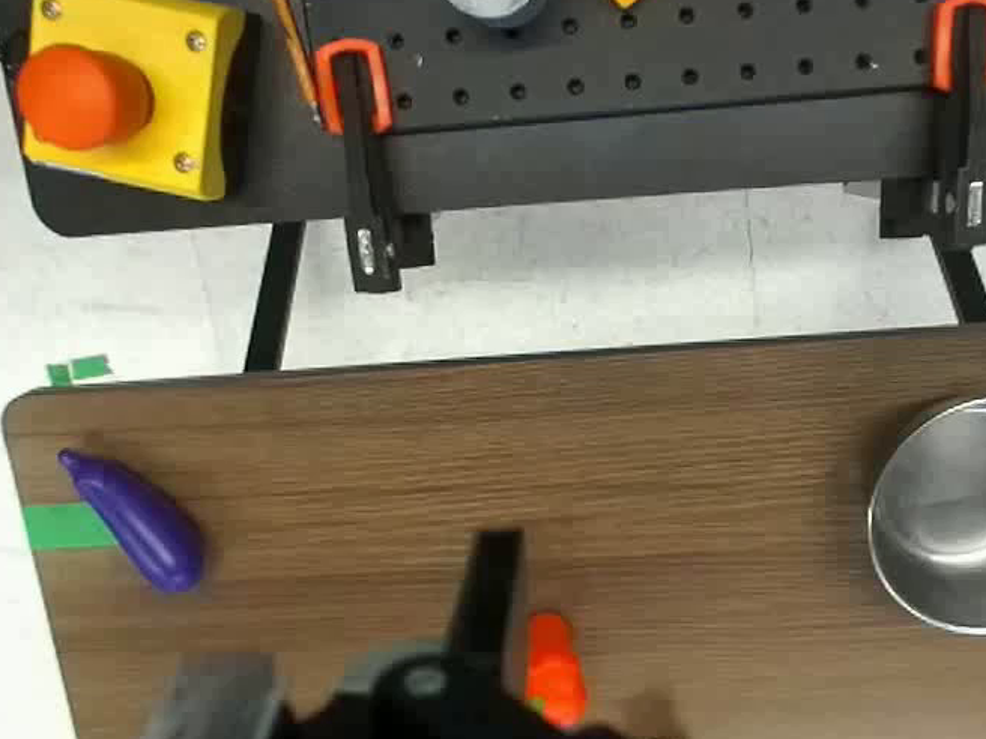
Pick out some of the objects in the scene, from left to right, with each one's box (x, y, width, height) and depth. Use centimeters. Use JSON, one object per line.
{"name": "green tape", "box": [23, 502, 94, 49], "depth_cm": 56.7}
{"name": "purple toy eggplant", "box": [59, 449, 145, 143], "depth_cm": 54.2}
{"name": "black orange clamp", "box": [313, 39, 121, 254], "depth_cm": 48.7}

